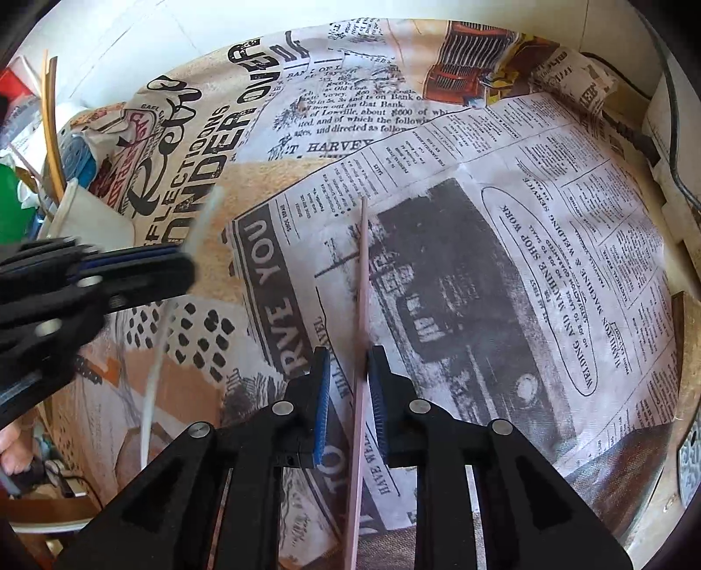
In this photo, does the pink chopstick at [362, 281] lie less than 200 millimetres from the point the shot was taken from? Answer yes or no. yes
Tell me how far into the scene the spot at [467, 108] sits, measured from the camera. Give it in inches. That's 6.2 inches.
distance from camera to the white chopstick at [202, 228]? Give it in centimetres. Roughly 17.7 centimetres from the viewpoint.
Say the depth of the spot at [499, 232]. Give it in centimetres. Its depth is about 12.6 centimetres.
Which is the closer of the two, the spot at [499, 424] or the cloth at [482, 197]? The spot at [499, 424] is closest.
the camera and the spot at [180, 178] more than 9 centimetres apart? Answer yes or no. yes
